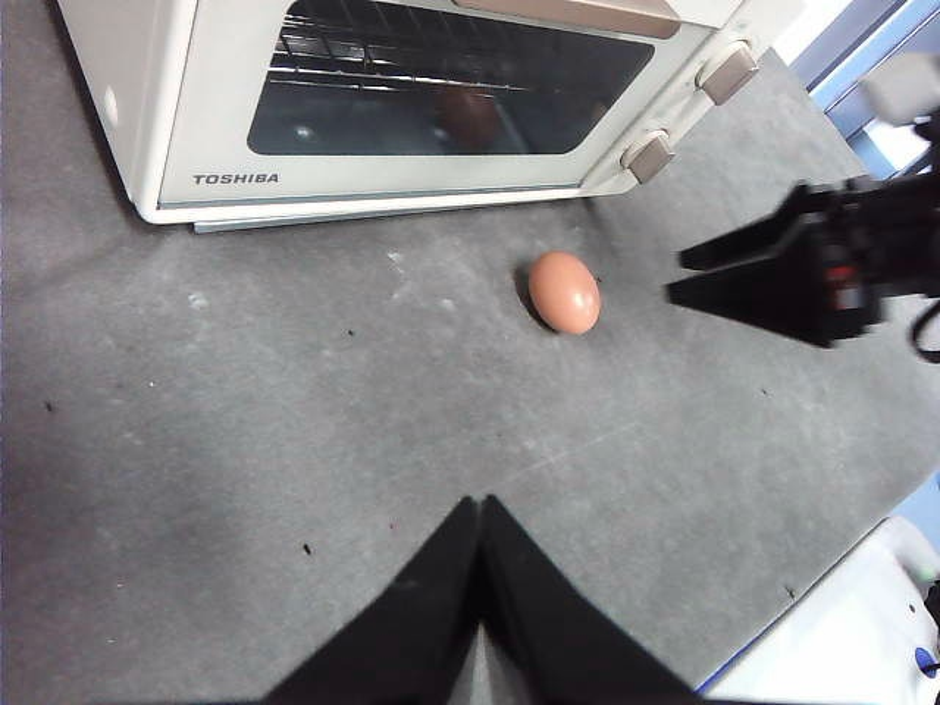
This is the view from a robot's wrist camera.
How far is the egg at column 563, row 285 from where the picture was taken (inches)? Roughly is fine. Depth: 17 in.
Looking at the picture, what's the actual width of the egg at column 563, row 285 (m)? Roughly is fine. It measures about 0.05 m.
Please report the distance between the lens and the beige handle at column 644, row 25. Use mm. Roughly 303 mm from the viewpoint.
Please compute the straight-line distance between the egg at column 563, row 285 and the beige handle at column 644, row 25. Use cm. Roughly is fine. Around 17 cm.
